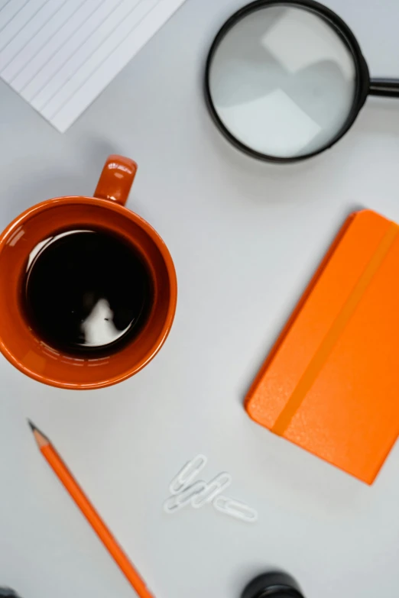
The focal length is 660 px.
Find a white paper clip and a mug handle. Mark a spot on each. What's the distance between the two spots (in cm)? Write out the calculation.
White paper clip: at (235, 509), depth ≈ 36.8 cm
Mug handle: at (116, 179), depth ≈ 30.1 cm
Gap across the image ≈ 18.1 cm
Depth gap = 36.8 - 30.1 = 6.7 cm
Distance = √(gap across the image² + depth gap²) = √(18.1² + 6.7²) = 19.3 cm
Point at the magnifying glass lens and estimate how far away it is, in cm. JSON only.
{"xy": [283, 82], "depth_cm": 34.1}
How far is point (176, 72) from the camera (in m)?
0.343
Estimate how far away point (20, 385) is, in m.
0.354
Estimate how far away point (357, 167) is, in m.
0.356
